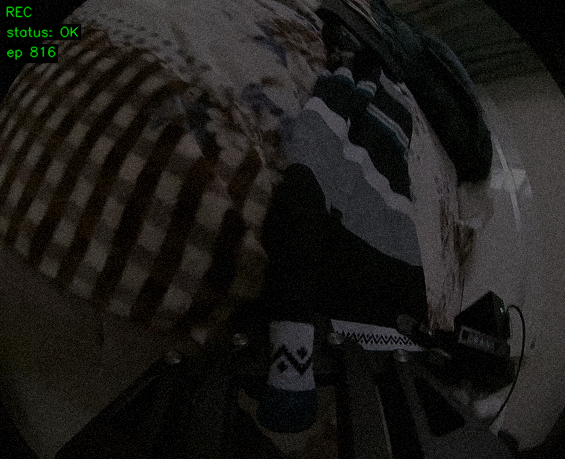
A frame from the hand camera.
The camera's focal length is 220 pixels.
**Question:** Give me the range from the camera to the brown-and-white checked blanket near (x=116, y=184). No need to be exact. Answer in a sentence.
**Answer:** I'd estimate 10 cm.

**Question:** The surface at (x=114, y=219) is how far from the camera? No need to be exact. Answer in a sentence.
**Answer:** That's 10 cm.

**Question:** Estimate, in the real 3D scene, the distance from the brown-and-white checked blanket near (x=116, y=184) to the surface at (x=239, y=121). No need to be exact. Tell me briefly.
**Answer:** Looks like 10 cm.

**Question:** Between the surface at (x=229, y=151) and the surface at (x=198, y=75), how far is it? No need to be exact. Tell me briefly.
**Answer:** Straight line: 8 cm.

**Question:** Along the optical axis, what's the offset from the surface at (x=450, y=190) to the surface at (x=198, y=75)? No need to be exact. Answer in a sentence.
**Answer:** My estimate is -45 cm.

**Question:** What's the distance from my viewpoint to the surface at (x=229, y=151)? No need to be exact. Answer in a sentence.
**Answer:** I'd estimate 14 cm.

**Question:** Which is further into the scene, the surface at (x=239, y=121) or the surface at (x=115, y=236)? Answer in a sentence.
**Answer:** The more distant is the surface at (x=239, y=121).

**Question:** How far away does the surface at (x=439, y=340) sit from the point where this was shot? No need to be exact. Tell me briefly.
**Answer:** Looks like 13 cm.

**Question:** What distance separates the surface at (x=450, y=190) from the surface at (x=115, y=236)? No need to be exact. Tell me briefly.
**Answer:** Approximately 85 cm.

